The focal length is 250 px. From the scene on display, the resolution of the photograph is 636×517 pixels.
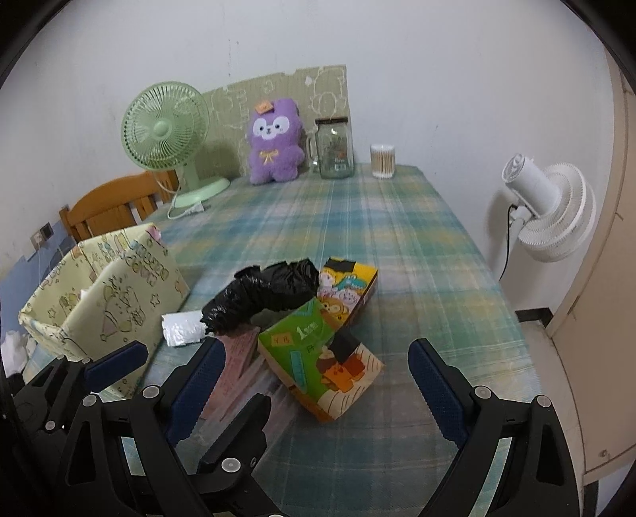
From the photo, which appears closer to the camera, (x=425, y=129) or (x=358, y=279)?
(x=358, y=279)

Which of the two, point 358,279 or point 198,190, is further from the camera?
point 198,190

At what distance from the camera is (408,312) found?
209 mm

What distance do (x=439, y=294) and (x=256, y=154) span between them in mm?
500

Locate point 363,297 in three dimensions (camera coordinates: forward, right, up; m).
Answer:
(0.207, 0.041, -0.020)

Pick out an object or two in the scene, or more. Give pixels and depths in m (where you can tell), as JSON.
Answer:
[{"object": "table", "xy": [397, 247], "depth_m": 0.290}, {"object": "green desk fan", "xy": [165, 127], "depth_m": 0.375}, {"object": "black crumpled bag roll", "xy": [262, 296], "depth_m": 0.185}, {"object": "glass jar", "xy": [336, 149]}, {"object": "silver bubble mailer", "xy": [183, 327], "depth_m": 0.205}, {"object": "white fan", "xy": [548, 210]}]

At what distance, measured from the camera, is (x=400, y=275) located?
0.25 metres

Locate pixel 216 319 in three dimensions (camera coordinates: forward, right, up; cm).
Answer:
(18.3, -8.0, -3.7)

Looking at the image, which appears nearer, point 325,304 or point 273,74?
point 325,304

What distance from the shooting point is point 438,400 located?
3.03 inches

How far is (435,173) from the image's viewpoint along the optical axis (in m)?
0.58

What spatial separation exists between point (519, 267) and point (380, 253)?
0.85m

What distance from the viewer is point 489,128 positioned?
45.4cm

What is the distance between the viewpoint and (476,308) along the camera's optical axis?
0.20 m

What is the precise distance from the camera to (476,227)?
0.65 metres

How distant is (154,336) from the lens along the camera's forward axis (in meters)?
0.20

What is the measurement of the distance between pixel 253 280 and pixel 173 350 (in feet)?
0.38

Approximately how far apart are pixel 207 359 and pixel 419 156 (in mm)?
663
